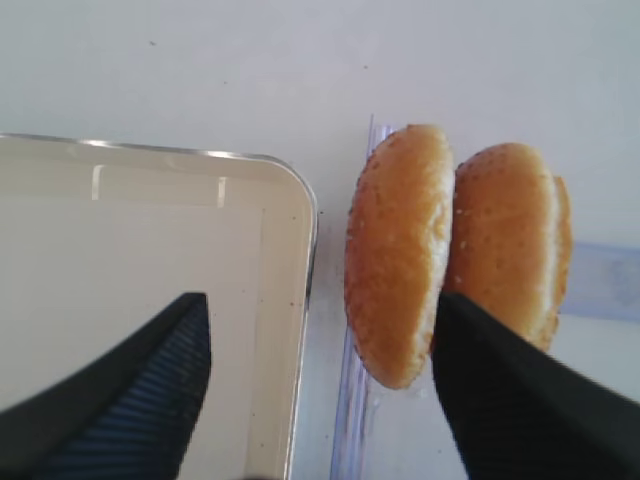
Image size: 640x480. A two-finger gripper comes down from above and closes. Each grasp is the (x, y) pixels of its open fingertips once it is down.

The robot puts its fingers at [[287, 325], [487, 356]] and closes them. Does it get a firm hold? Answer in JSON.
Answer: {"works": true}

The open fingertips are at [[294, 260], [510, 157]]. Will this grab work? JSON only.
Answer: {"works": true}

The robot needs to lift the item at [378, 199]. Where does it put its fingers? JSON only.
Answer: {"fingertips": [[316, 243], [474, 263]]}

